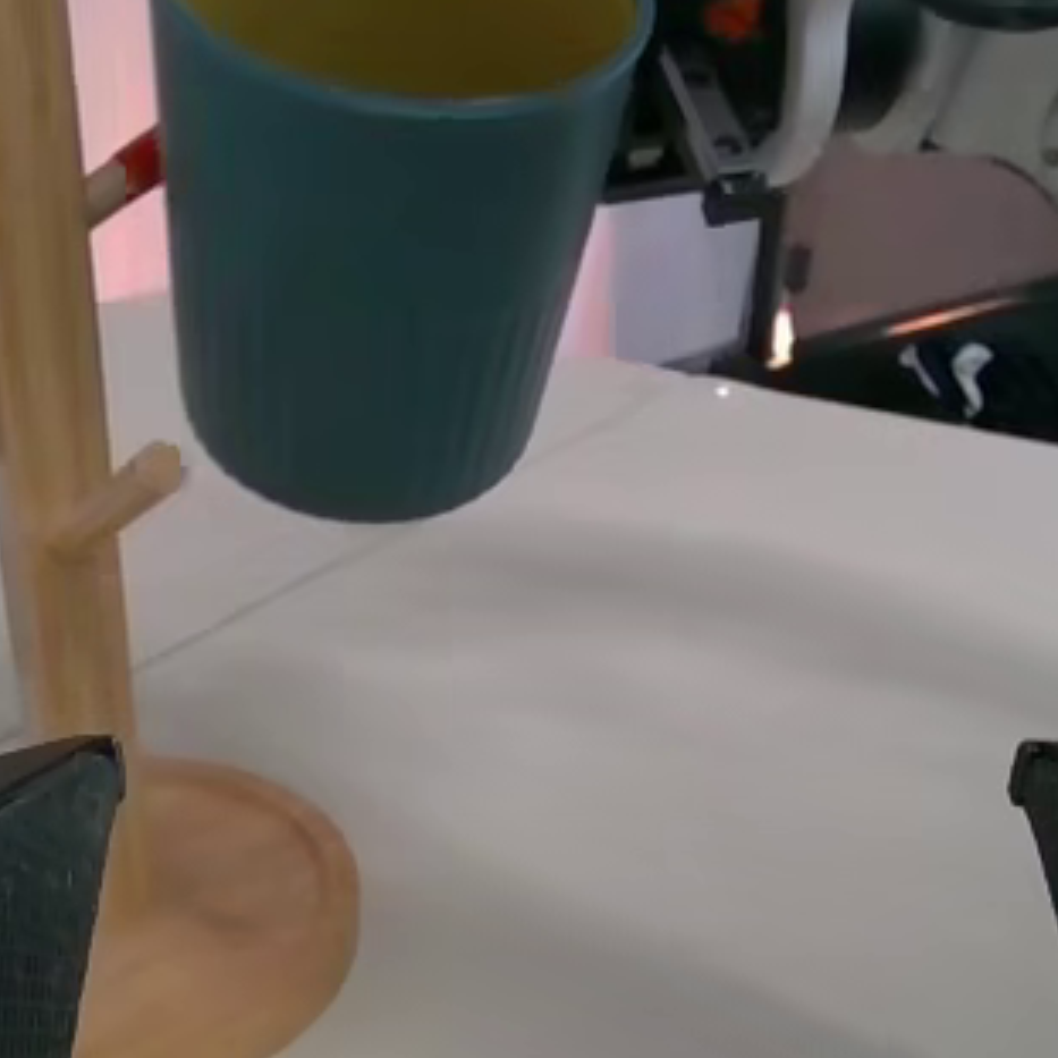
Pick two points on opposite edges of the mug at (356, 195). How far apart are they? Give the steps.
Physical size ≈ 7.2 cm
Endpoints: (168, 195), (600, 195)
Size in pixels = 600 − 168 = 432 px
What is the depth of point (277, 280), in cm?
22.1
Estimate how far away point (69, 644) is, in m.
0.28
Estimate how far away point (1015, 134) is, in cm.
33.8
